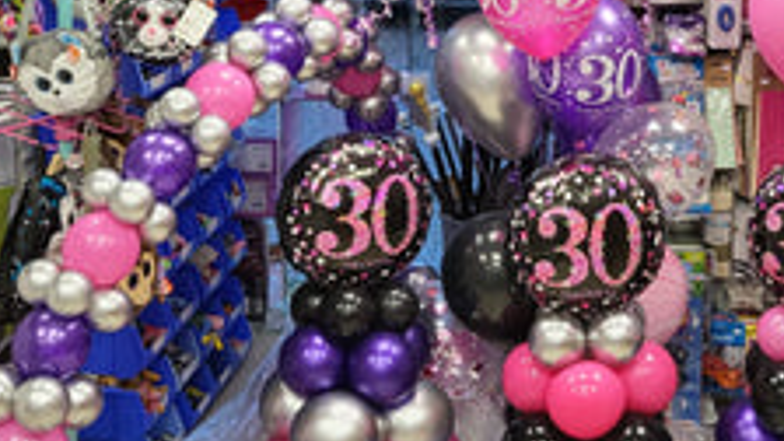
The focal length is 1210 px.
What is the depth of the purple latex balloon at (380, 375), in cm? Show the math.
Opposite edges: (384, 331), (384, 410)
Real size ≈ 17.5 cm
Size in pixels = 410 - 331 = 79 px
Depth = focal length * real size / size in pixels = 1210 * 17.5 / 79 = 268.0 cm
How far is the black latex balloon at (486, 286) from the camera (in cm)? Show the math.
Opposite edges: (473, 216), (510, 346)
Real size ≈ 31.1 cm
Size in pixels = sqrt((510 - 473)^2 + (346 - 216)^2) = 135 px
Depth = focal length * real size / size in pixels = 1210 * 31.1 / 135 = 278.7 cm
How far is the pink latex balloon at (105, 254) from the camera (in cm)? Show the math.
Opposite edges: (67, 228), (134, 269)
Real size ≈ 14.7 cm
Size in pixels = sqrt((134 - 67)^2 + (269 - 228)^2) = 79 px
Depth = focal length * real size / size in pixels = 1210 * 14.7 / 79 = 225.2 cm
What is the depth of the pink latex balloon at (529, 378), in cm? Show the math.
Opposite edges: (525, 342), (525, 413)
Real size ≈ 14.8 cm
Size in pixels = 413 - 342 = 71 px
Depth = focal length * real size / size in pixels = 1210 * 14.8 / 71 = 252.2 cm
